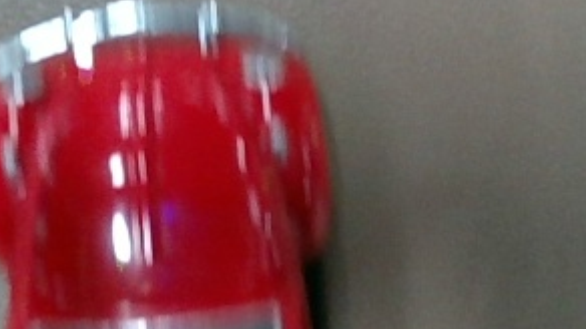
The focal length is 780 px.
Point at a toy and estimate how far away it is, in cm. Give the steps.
Pixel: (149, 181)
Edges: (8, 318), (305, 305)
Span in the image = √((305 − 8)² + (318 − 305)²) = 297 px
Real span ≈ 4.0 cm
Depth = focal length × real span / span in the image = 780 × 4.0 / 297 = 10.5 cm
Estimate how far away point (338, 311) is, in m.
0.123
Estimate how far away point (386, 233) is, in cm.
12.2
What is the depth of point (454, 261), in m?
0.123
